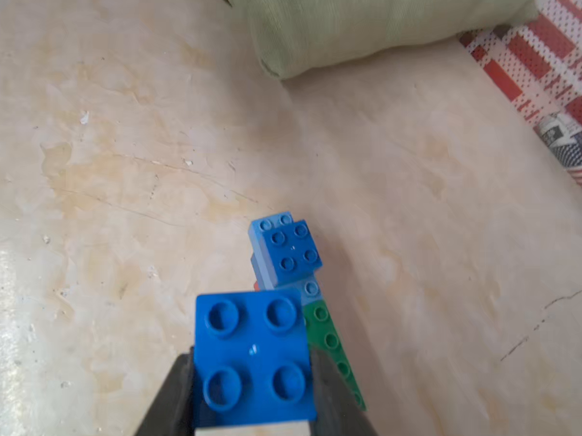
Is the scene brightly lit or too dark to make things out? Brightly lit
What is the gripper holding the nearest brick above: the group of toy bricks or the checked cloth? The group of toy bricks
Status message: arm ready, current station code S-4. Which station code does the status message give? The station code is S-4.
What's the distance to the dark blue brick seen at 250,342 from the camera position? ~9.4 cm
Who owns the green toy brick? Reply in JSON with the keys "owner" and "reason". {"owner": null, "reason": "The photo can't show who owns the brick."}
